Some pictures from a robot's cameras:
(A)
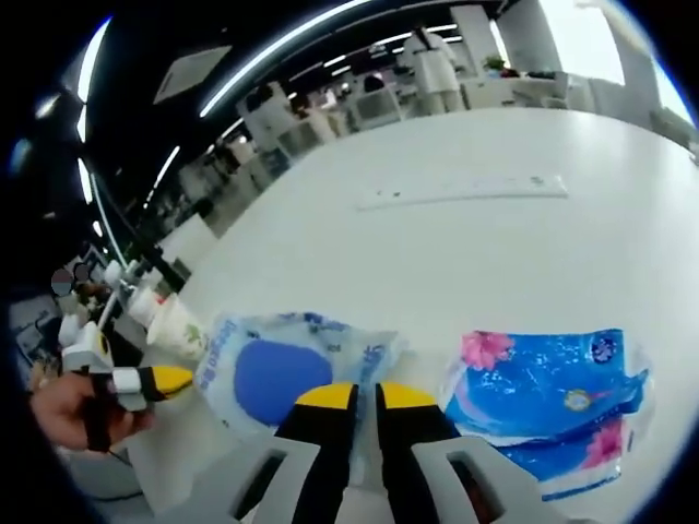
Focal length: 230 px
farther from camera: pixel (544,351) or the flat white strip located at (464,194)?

flat white strip located at (464,194)

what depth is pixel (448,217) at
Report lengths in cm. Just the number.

23.5

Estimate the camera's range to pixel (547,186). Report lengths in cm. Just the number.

20.2

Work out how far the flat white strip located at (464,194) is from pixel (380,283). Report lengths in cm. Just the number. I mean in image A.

15.8

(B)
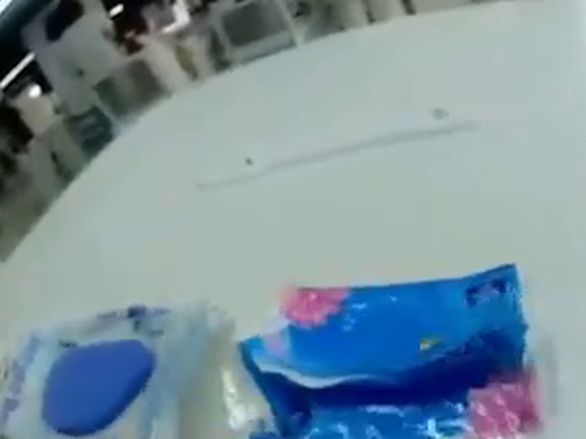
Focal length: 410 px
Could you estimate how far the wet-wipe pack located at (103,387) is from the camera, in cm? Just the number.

22.3

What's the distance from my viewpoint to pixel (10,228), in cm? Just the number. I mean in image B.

350.0

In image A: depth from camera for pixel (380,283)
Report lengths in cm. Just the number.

21.0

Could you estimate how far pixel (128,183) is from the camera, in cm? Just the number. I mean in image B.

57.3

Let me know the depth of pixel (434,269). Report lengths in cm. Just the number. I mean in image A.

19.6

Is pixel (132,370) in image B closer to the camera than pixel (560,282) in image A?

no

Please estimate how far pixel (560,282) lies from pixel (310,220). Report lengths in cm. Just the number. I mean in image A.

34.7

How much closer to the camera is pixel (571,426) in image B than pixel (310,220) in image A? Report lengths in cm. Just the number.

24.8

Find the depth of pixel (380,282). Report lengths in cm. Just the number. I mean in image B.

22.4

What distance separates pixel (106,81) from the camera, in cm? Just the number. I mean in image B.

200.8

